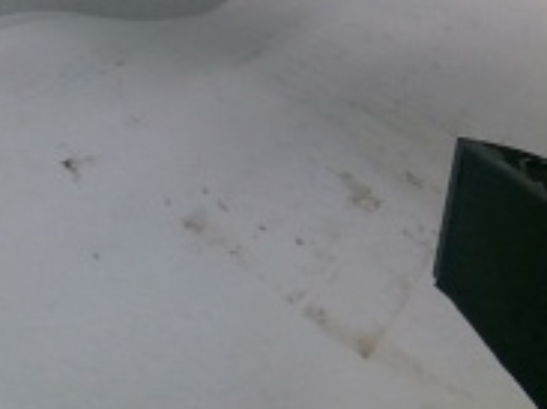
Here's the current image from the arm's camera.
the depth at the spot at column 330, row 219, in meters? Around 0.258 meters.
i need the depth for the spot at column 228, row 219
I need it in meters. About 0.239 meters from the camera.
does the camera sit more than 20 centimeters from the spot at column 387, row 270 yes
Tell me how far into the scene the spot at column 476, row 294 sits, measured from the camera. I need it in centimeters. Approximately 10.3 centimeters.
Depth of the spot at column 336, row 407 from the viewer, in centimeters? About 19.7 centimeters from the camera.
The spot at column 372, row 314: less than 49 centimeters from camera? yes
